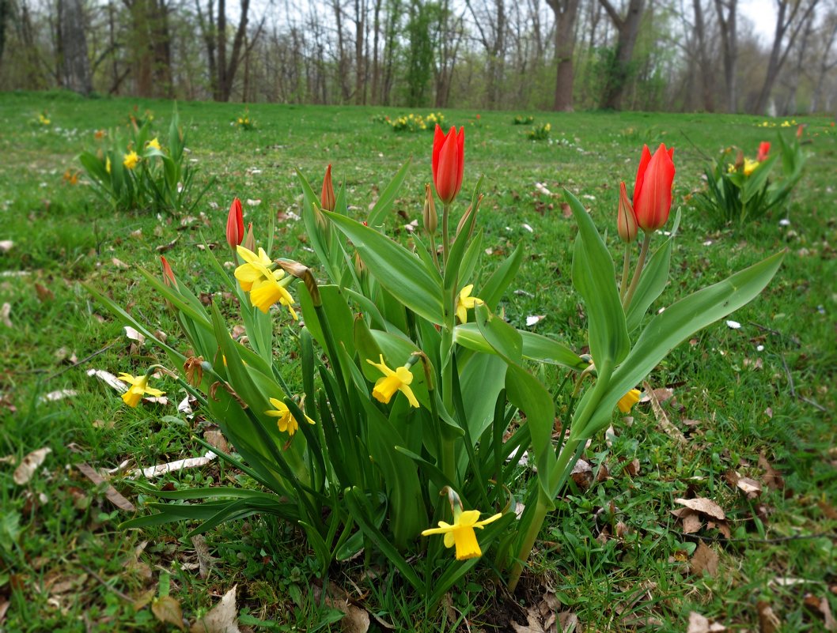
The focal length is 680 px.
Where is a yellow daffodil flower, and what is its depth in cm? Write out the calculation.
Position in the image: (462, 533)
Opposite edges: (422, 535), (502, 515)
Size in the image = √((502 − 422)² + (535 − 515)²) = 82 px
Real size ≈ 5.3 cm
Depth = focal length × real size / size in the image = 680 × 5.3 / 82 = 44.0 cm
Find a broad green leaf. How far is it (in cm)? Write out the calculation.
Position in the image: (684, 328)
Opposite edges: (579, 405), (783, 250)
Size in the image = √((783 − 579)² + (405 − 250)²) = 256 px
Real size ≈ 17.6 cm
Depth = focal length × real size / size in the image = 680 × 17.6 / 256 = 46.8 cm
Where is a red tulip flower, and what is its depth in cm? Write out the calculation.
Position in the image: (653, 188)
Opposite edges: (648, 232), (660, 143)
Size in the image = √((660 − 648)² + (232 − 143)²) = 90 px
Real size ≈ 5.9 cm
Depth = focal length × real size / size in the image = 680 × 5.9 / 90 = 44.6 cm
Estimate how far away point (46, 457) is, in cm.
68.4
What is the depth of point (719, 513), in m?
0.656
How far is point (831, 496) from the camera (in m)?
0.383
